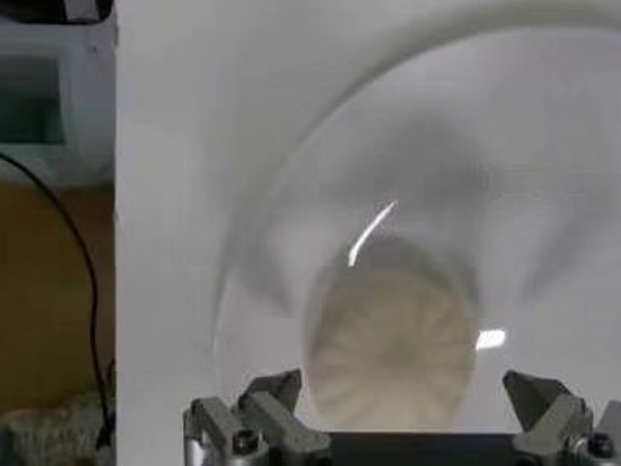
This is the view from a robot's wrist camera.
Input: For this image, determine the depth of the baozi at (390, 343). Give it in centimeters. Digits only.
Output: 26.7
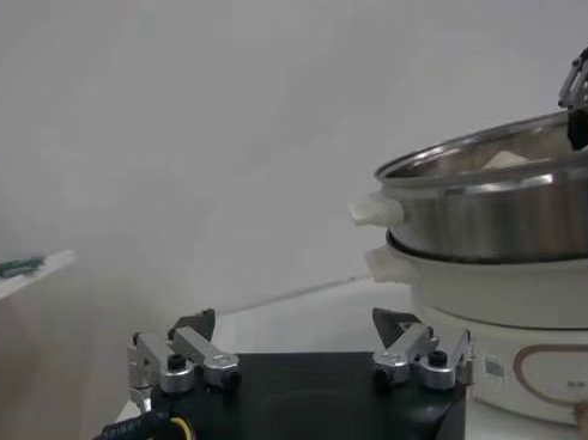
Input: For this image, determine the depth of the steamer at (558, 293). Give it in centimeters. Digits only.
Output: 28.9
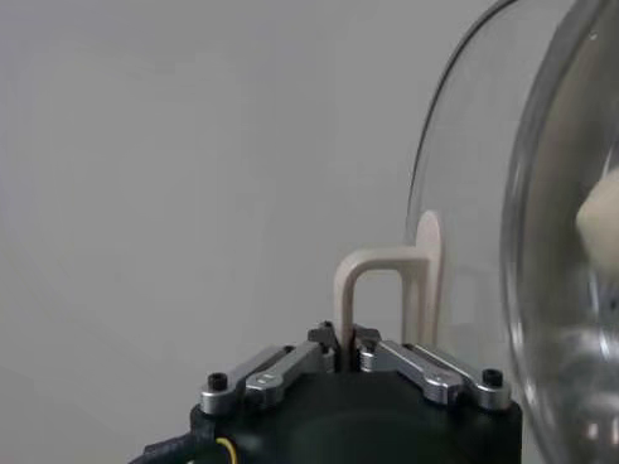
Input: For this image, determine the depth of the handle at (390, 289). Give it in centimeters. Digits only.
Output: 52.7
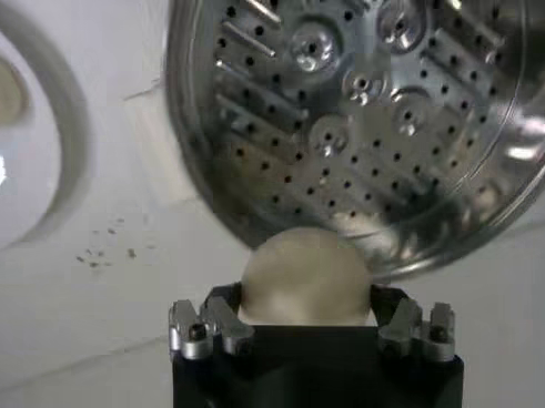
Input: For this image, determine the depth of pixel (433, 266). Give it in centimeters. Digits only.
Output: 29.6
